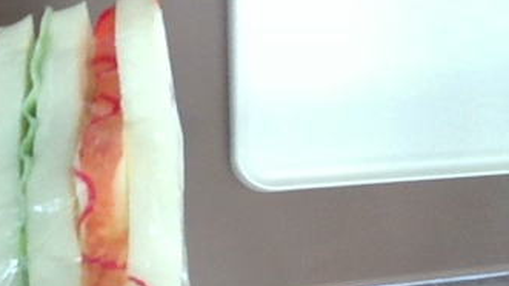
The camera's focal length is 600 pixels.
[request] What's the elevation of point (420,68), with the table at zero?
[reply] 0 mm
